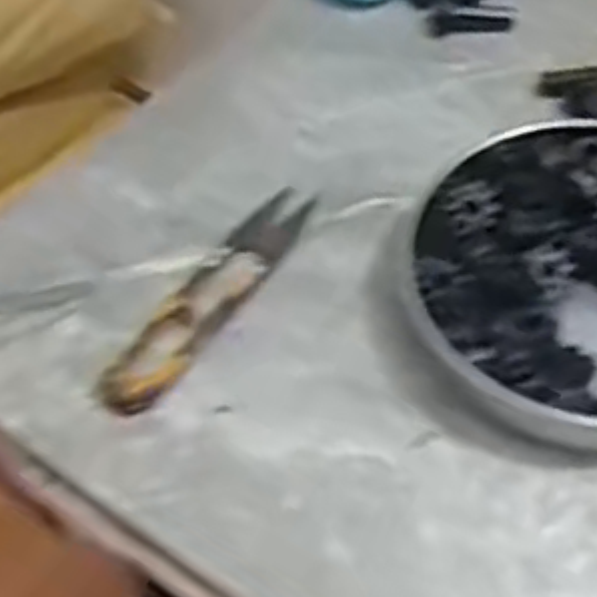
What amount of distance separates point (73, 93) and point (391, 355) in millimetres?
952

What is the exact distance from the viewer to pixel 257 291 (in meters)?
0.453

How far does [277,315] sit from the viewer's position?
1.461 feet

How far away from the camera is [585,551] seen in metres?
0.375

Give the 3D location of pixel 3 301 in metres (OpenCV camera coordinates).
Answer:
(-0.114, 0.001, 0.458)

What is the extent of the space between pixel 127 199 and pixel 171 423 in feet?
0.374

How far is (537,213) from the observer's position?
0.439 meters

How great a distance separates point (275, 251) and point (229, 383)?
6.1 cm

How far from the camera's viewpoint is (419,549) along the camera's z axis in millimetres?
379

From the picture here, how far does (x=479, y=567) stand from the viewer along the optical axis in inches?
14.72

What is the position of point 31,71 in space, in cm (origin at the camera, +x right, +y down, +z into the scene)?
(-28.7, -24.5, 125.5)

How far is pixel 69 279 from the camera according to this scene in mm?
466

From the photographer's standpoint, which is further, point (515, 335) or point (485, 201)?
point (485, 201)

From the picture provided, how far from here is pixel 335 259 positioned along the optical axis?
458 mm

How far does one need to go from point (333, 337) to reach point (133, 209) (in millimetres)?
112

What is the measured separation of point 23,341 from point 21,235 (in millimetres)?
48

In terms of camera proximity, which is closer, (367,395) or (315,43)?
(367,395)

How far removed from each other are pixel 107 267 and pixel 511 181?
0.544 feet

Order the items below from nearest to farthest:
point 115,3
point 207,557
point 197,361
point 207,557
point 197,361
point 115,3

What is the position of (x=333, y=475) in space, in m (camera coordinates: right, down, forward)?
(0.012, 0.060, 0.398)

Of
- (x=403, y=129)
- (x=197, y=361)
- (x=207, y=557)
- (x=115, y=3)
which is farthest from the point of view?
(x=115, y=3)

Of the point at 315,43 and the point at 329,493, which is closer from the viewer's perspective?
the point at 329,493

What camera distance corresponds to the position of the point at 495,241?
0.433m
